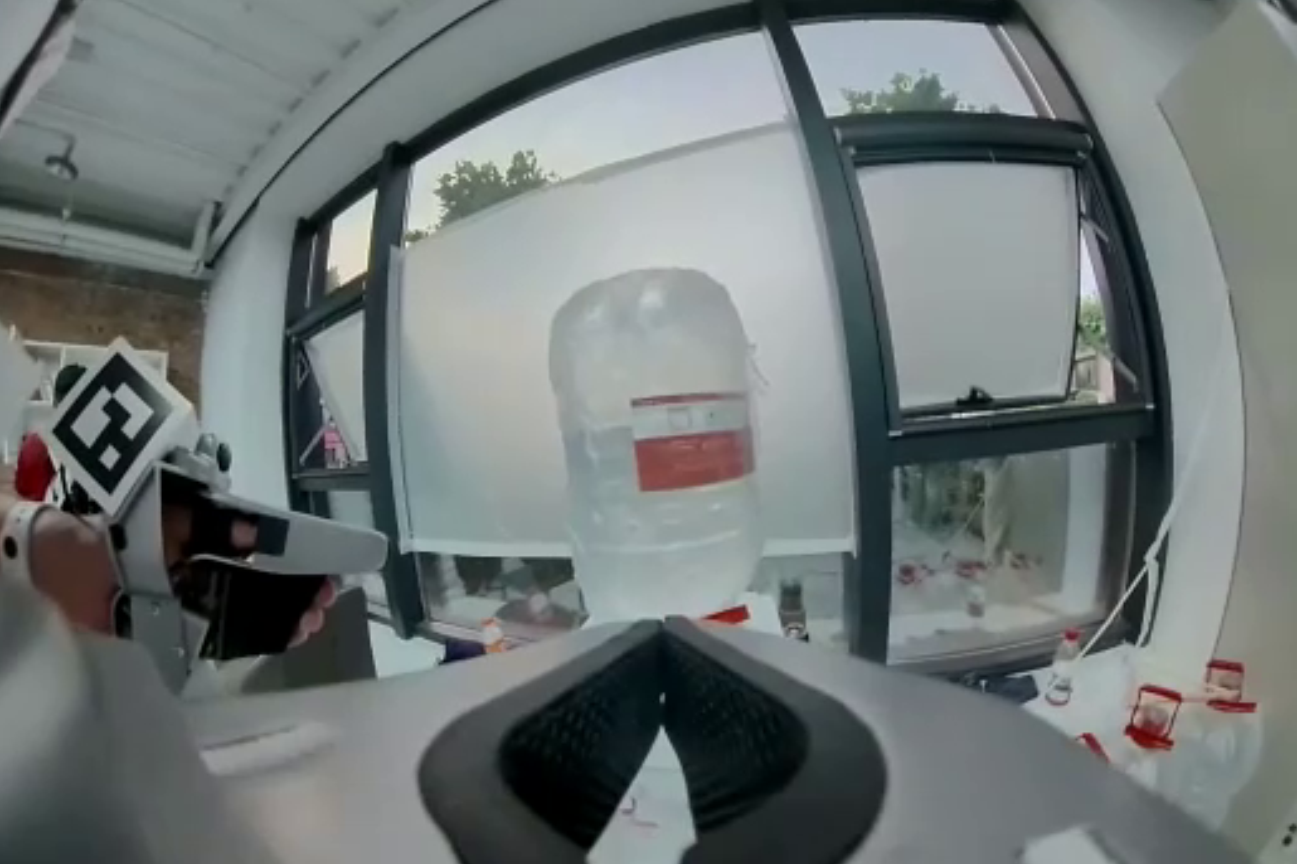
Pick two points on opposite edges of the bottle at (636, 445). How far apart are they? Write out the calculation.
True span: about 21.2 cm
Edge pixels: (565, 450), (753, 437)
Span in the image = sqrt((753 - 565)^2 + (450 - 437)^2) = 188 px
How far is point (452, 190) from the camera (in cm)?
130.9
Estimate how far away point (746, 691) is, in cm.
7.2
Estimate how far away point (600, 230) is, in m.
1.066
